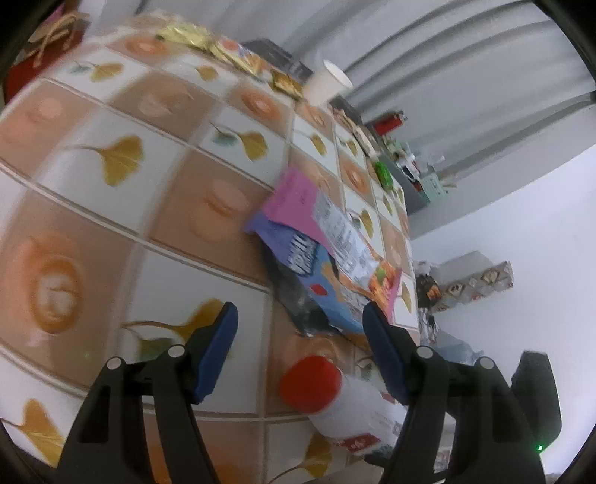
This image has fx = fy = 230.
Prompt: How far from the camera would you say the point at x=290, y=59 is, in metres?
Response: About 0.62 metres.

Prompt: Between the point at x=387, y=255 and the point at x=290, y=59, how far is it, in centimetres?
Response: About 78 centimetres.

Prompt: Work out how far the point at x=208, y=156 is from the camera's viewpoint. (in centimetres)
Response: About 18 centimetres.

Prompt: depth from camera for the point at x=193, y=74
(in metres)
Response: About 0.20 metres.

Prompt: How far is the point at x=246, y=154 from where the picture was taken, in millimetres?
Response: About 208 millimetres.

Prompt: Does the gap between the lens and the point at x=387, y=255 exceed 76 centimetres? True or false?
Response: False.

